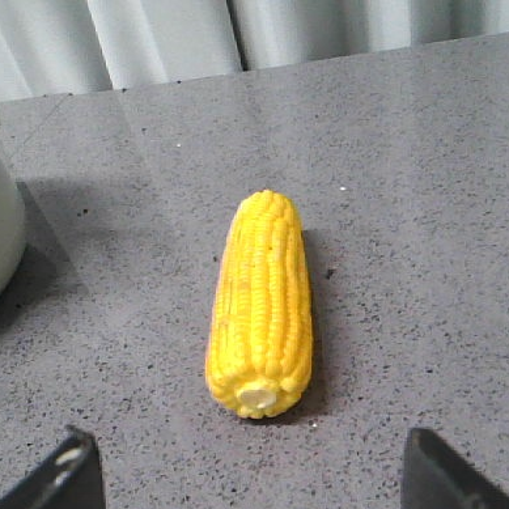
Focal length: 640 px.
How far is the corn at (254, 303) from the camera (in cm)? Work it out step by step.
True size ≈ 4.9 cm
Opposite edges: (214, 299), (311, 311)
Size in the image = √((311 − 214)² + (311 − 299)²) = 98 px
Depth = focal length × true size / size in the image = 640 × 4.9 / 98 = 32.0 cm
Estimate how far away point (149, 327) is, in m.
0.382
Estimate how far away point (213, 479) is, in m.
0.289
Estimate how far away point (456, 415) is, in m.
0.288
